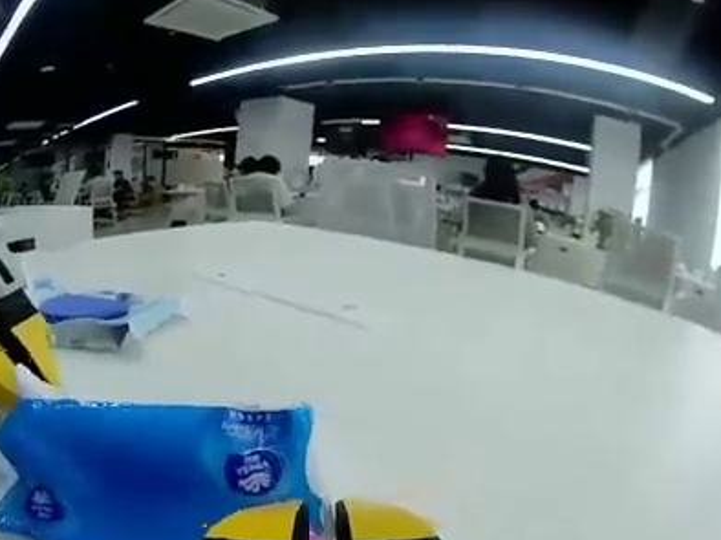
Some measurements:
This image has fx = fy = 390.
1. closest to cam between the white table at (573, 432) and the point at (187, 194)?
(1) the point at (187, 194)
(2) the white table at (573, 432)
2
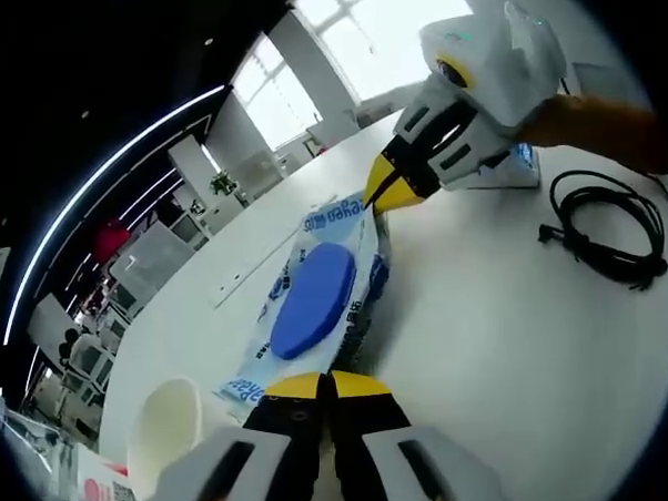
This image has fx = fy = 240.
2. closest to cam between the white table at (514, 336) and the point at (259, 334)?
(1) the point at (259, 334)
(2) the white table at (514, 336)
2
